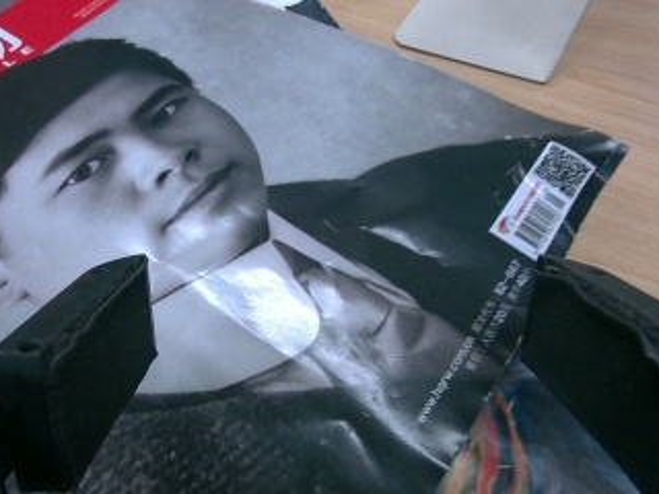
[request] Where along the depth axis is the cover at <274, 155>, counting from the camera in centimeters? Return JSON.
[reply] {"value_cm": 13.6}
[request] Looking at this photo, would you say the spot at <149, 447> is nearer to the camera than the spot at <66, 77>? Return JSON.
[reply] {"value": true}
[request] Determine whether the spot at <600, 68> is located at a distance greater than 9.6cm from the camera. Return JSON.
[reply] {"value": true}
[request] Where along the depth axis is the spot at <11, 422>, counting from the camera in centimeters? Return JSON.
[reply] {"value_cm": 5.6}
[request] I wonder if the spot at <618, 52> is further away from the camera than the spot at <501, 457>. Return JSON.
[reply] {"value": true}
[request] What's the distance to the spot at <276, 25> from the camera position in centimeters? Return JSON.
[reply] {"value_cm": 17.1}
[request] If you stretched a string from the spot at <501, 457> straight to the cover at <274, 155>, how long would it be in centimeters? Return JSON.
[reply] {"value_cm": 9.9}
